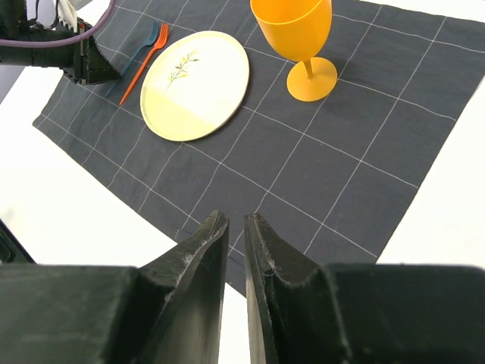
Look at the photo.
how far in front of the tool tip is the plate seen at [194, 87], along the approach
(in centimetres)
About 37.0 cm, forward only.
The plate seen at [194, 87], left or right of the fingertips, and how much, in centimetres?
7.9 cm left, roughly.
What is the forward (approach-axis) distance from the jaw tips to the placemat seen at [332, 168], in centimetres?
I'd say 18.8 cm.
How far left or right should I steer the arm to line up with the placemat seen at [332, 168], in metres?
Just about 0.125 m right.
